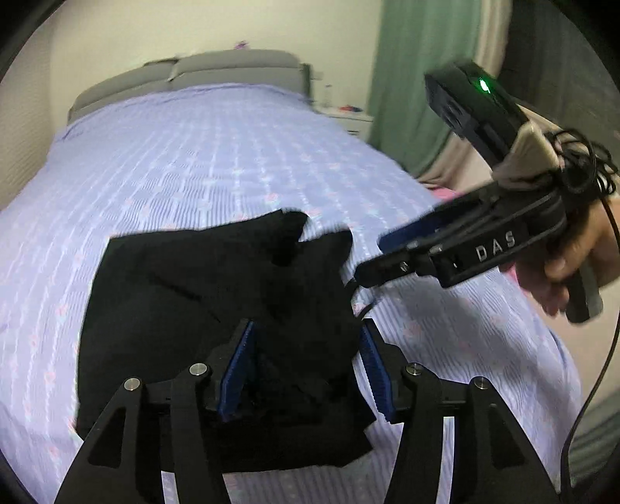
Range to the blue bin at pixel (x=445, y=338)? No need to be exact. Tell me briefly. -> No blue bin in view, so I can't say.
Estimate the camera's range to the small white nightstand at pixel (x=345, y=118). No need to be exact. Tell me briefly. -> Around 1592 mm.
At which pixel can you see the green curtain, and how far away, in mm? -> (x=418, y=78), 1017 mm
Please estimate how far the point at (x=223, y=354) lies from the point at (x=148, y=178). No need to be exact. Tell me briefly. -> About 495 mm, straight-line.
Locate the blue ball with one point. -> The camera can't see the blue ball from here.
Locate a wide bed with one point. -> (x=217, y=163)
